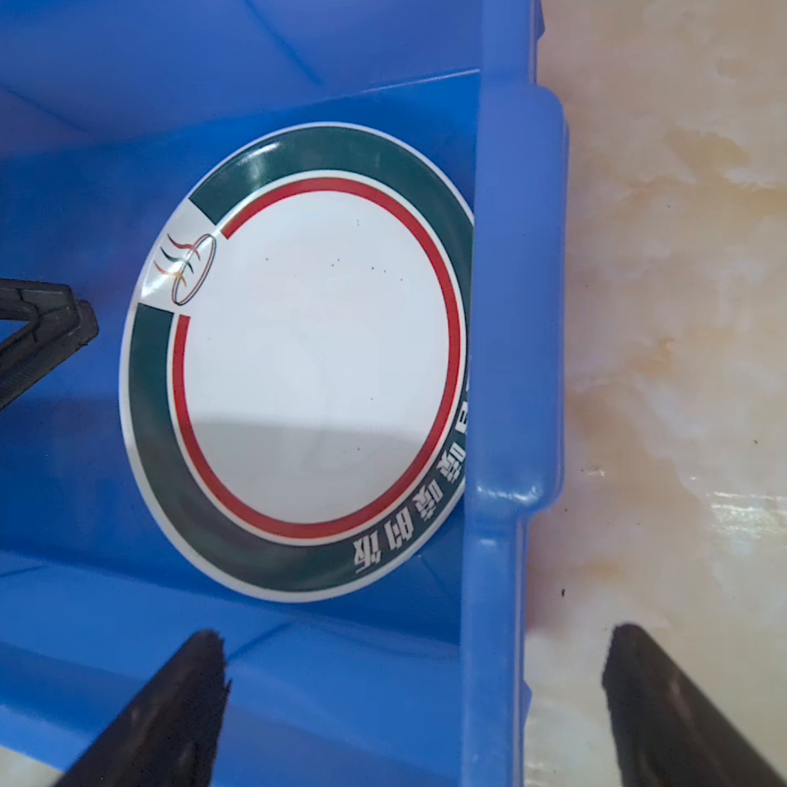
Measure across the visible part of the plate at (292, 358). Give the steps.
True size ≈ 18.1 cm
Edges: (288, 600), (300, 125)
Size in the image = √((300 − 288)² + (600 − 125)²) = 475 px
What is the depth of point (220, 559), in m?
0.22
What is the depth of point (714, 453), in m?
0.19
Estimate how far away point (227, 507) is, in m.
0.23
